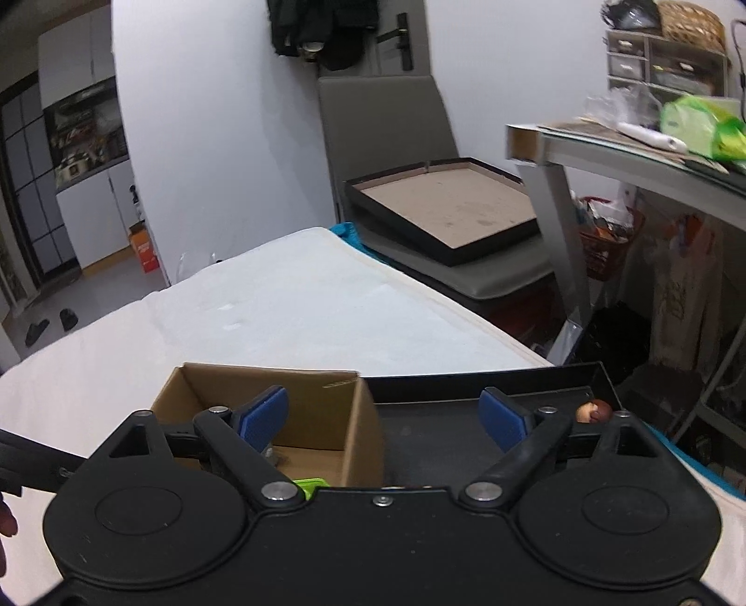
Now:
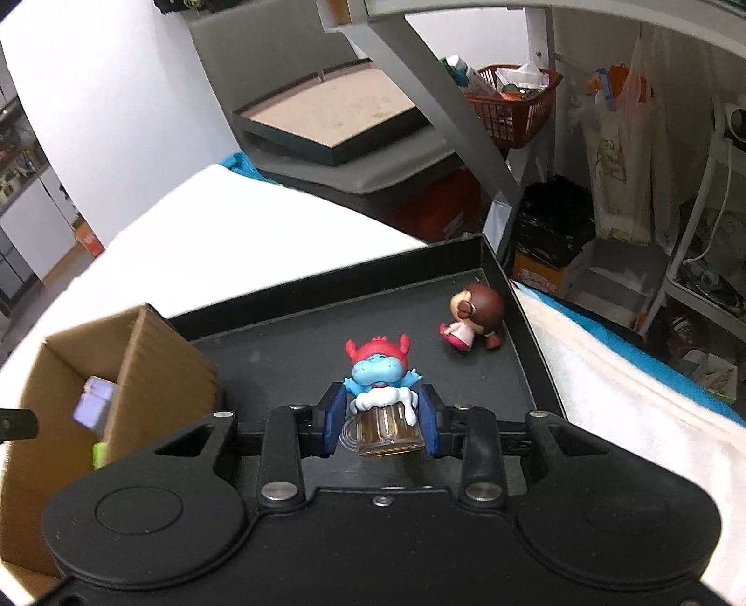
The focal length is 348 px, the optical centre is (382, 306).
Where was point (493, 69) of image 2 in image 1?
[588, 200]
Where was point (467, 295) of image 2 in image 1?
[594, 407]
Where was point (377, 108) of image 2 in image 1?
[481, 215]
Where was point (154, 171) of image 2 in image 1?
[230, 207]
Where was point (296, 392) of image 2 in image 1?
[449, 466]
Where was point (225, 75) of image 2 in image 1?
[344, 142]
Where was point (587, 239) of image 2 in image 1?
[638, 364]
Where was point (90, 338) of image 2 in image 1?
[255, 380]
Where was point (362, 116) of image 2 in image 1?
[468, 220]
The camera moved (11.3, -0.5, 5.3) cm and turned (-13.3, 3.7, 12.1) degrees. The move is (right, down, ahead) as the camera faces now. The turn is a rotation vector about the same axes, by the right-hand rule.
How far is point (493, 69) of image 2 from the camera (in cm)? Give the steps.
Match in image 1: (588, 200)
Lens distortion: too large to triangulate
Depth ≈ 47.6 cm
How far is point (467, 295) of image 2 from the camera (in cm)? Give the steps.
Match in image 1: (594, 407)
Lens distortion: too large to triangulate
Depth ≈ 20.2 cm
